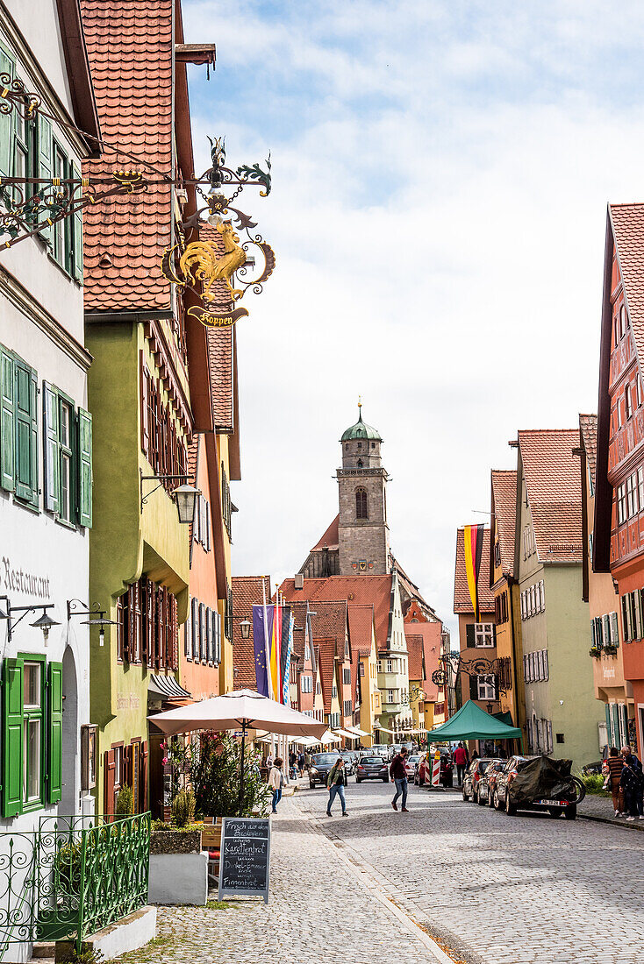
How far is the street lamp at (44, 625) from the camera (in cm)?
1074.2
